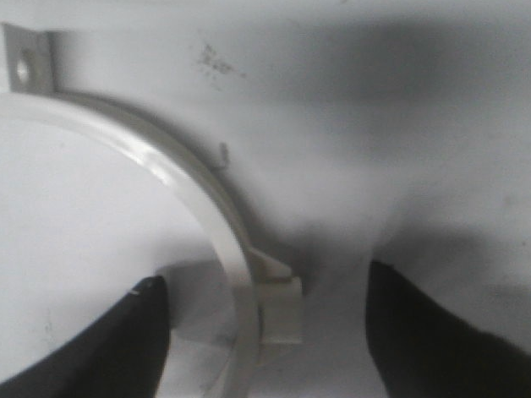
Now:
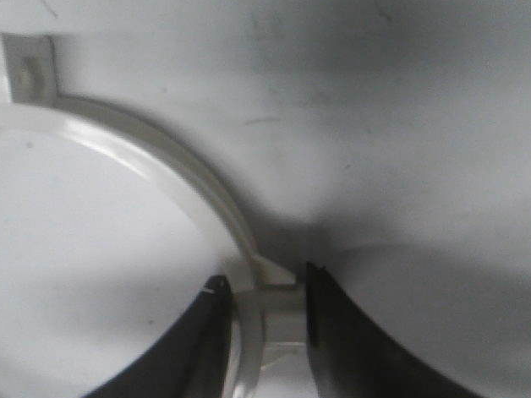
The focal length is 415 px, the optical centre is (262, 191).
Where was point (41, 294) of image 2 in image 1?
out of view
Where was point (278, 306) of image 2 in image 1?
moved
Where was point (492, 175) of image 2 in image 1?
out of view
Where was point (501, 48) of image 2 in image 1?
out of view
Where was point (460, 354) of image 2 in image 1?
out of view
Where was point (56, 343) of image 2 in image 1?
out of view
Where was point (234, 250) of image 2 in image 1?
moved
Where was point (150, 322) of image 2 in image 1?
out of view
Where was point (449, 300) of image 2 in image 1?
out of view
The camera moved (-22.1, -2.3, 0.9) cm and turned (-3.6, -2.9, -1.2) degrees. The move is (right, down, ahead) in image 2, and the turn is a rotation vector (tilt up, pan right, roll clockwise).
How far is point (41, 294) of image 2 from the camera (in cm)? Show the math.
Match in image 1: out of view, so can't triangulate
Estimated depth ≈ 13.3 cm
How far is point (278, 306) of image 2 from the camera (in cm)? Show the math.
Match in image 1: it moved, so can't triangulate
Estimated depth ≈ 10.6 cm
